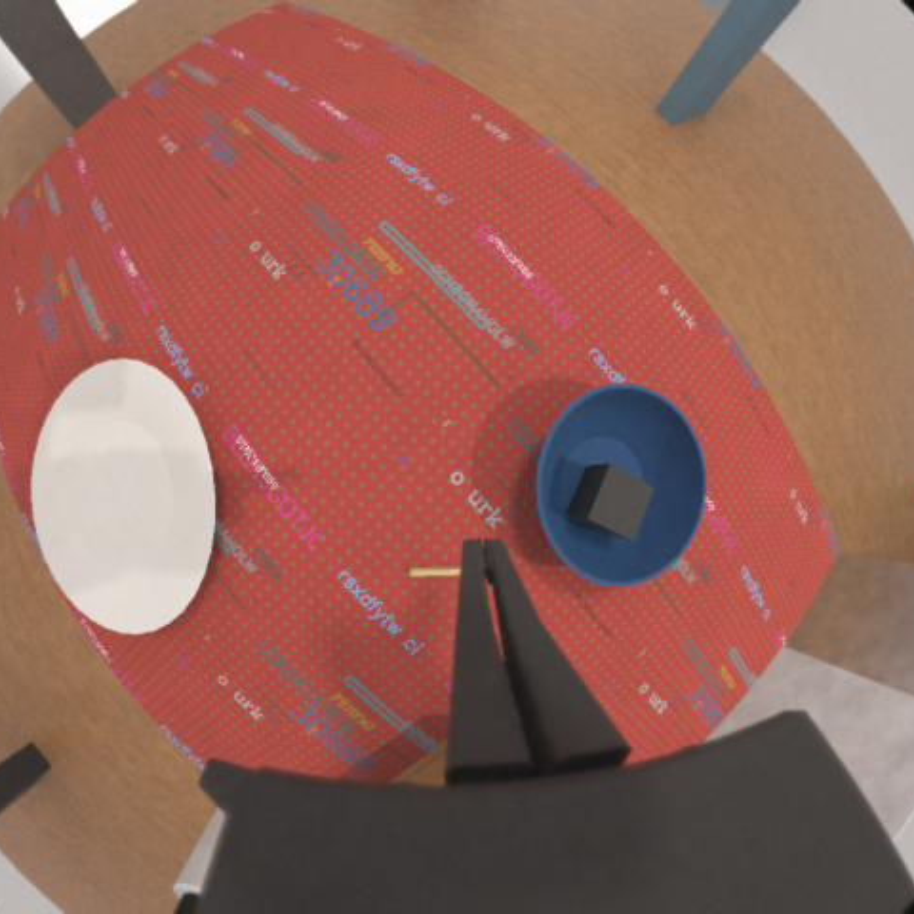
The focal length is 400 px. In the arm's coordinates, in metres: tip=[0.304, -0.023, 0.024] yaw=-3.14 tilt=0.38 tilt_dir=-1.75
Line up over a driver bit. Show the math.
Driver bit: at (435, 572)
Where the gripper would land: (449, 514)
Offset right in the image ≈ -0.009 m
Offset up in the image ≈ -0.036 m
Image right, in the arm's axes = (cos(yaw), sin(yaw)) = (cos(-3.14), sin(-3.14)) = (-1.000, -0.002)
Image up, in the arm's axes = (-sin(yaw), cos(yaw)) = (0.002, -1.000)
Move = offset right × image right + offset up × image up = -0.009 × (-1.000, -0.002) + (-0.036) × (0.002, -1.000) = (0.009, 0.036) m
Target = tip + move = (0.304, -0.023) + (0.009, 0.036) = (0.313, 0.013) m
Length of the move = √(0.009² + 0.036²) = 0.037 m
Lined up to begin with (within 0.02 m)? 0.037 ≥ 0.02, so no
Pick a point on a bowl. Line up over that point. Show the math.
Bowl: at (640, 450)
Where the gripper would land: (449, 514)
Offset right in the image ≈ 0.129 m
Offset up in the image ≈ 0.040 m
Image right, in the arm's axes = (cos(yaw), sin(yaw)) = (cos(-3.14), sin(-3.14)) = (-1.000, -0.002)
Image up, in the arm's axes = (-sin(yaw), cos(yaw)) = (0.002, -1.000)
Move = offset right × image right + offset up × image up = 0.129 × (-1.000, -0.002) + 0.040 × (0.002, -1.000) = (-0.129, -0.040) m
Target = tip + move = (0.304, -0.023) + (-0.129, -0.040) = (0.175, -0.063) m
Length of the move = √((-0.129)² + (-0.040)²) = 0.135 m
Lined up to begin with (within 0.02 m)? 0.135 ≥ 0.02, so no
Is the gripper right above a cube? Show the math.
Cube: at (610, 501)
Where the gripper would land: (449, 514)
Offset right in the image ≈ 0.087 m
Offset up in the image ≈ 0.008 m
Image right, in the arm's axes = (cos(yaw), sin(yaw)) = (cos(-3.14), sin(-3.14)) = (-1.000, -0.002)
Image up, in the arm's axes = (-sin(yaw), cos(yaw)) = (0.002, -1.000)
Move = offset right × image right + offset up × image up = 0.087 × (-1.000, -0.002) + 0.008 × (0.002, -1.000) = (-0.087, -0.008) m
Target = tip + move = (0.304, -0.023) + (-0.087, -0.008) = (0.217, -0.031) m
Length of the move = √((-0.087)² + (-0.008)²) = 0.087 m
Lined up (within 0.02 m)? 0.087 ≥ 0.02, so no
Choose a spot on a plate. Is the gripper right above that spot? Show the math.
Plate: at (124, 496)
Where the gripper would land: (449, 514)
Offset right in the image ≈ -0.233 m
Offset up in the image ≈ 0.004 m
Image right, in the arm's axes = (cos(yaw), sin(yaw)) = (cos(-3.14), sin(-3.14)) = (-1.000, -0.002)
Image up, in the arm's axes = (-sin(yaw), cos(yaw)) = (0.002, -1.000)
Move = offset right × image right + offset up × image up = -0.233 × (-1.000, -0.002) + 0.004 × (0.002, -1.000) = (0.233, -0.004) m
Target = tip + move = (0.304, -0.023) + (0.233, -0.004) = (0.537, -0.027) m
Length of the move = √(0.233² + (-0.004)²) = 0.233 m
Lined up (within 0.02 m)? 0.233 ≥ 0.02, so no
